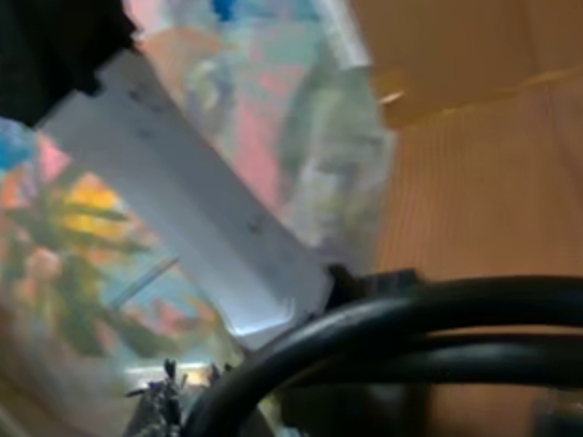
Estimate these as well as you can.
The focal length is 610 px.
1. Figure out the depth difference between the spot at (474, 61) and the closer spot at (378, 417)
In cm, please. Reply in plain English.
With the spot at (378, 417) set to zero depth, the spot at (474, 61) sits at 39.2 cm.
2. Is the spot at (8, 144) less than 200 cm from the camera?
Yes
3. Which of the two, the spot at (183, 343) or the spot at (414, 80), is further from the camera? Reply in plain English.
Between the spot at (183, 343) and the spot at (414, 80), the greater distance from the camera belongs to the spot at (183, 343).
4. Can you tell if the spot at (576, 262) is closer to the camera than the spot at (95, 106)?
No
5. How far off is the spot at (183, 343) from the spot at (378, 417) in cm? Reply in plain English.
The distance separating the spot at (378, 417) and the spot at (183, 343) is roughly 99.4 cm.
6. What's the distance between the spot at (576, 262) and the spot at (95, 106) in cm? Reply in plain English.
As the crow flies, the spot at (576, 262) to the spot at (95, 106) is 45.0 cm.
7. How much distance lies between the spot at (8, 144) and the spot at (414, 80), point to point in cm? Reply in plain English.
The 3D distance between the spot at (8, 144) and the spot at (414, 80) comes to 78.8 cm.
